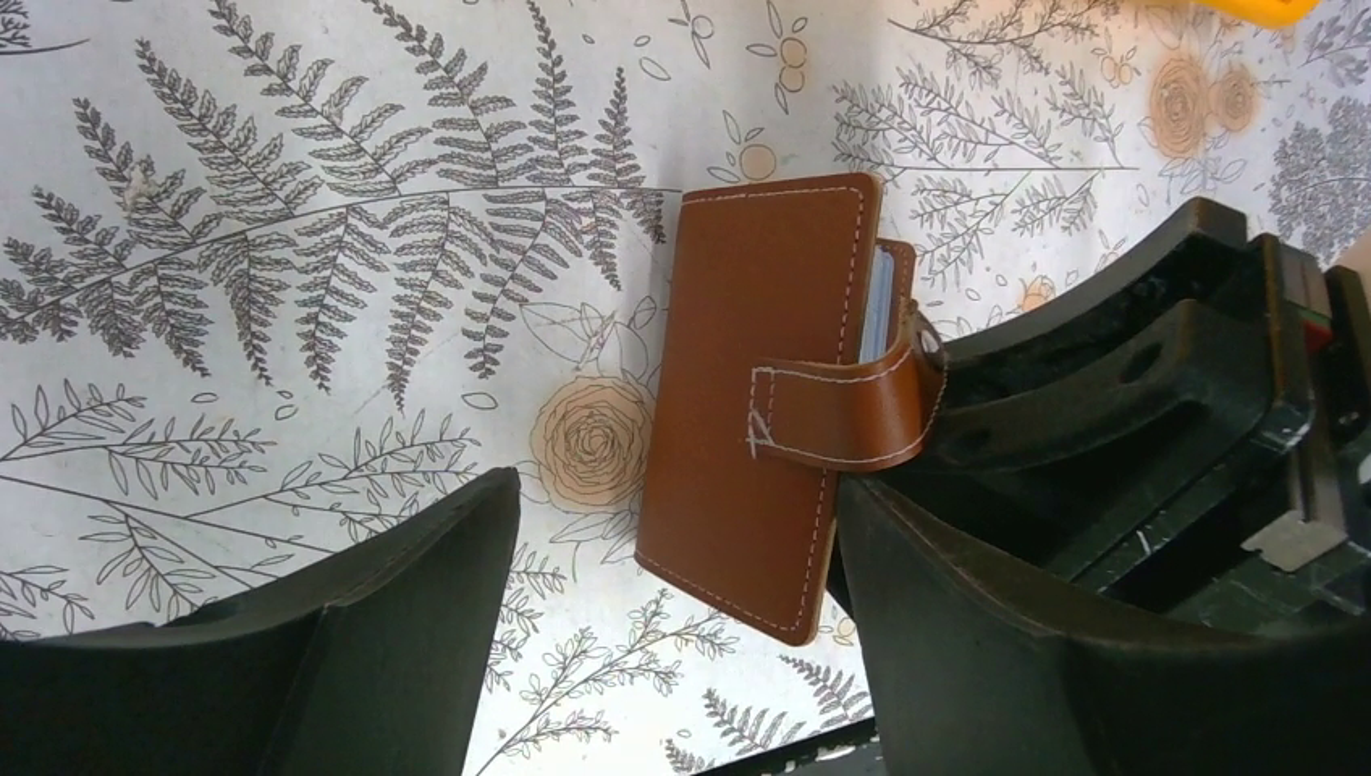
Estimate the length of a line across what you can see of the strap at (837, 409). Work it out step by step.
Actual size ≈ 4.5 cm
Opposite edges: (748, 440), (944, 374)
Size in the image = sqrt((944 - 748)^2 + (440 - 374)^2) = 207 px
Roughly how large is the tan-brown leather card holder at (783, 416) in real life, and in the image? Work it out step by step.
Actual size ≈ 10.5 cm
Opposite edges: (767, 633), (826, 176)
Size in the image = sqrt((826 - 767)^2 + (633 - 176)^2) = 461 px
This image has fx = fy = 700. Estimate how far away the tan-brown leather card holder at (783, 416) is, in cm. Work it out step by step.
Depth = focal length * actual size / size in the image = 700 * 10.5 / 461 = 15.9 cm
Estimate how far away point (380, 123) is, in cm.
17.0
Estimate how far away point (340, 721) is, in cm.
7.4
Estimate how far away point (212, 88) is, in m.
0.15
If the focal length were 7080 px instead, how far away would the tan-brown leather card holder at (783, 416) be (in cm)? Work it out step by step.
Depth = focal length * actual size / size in the image = 7080 * 10.5 / 461 = 161.3 cm
